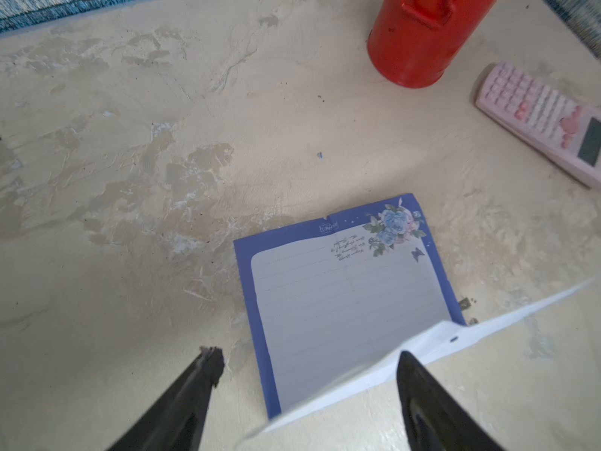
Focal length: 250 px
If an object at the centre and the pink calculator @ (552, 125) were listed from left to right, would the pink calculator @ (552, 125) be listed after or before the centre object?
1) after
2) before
1

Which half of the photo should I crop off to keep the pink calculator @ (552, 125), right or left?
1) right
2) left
2

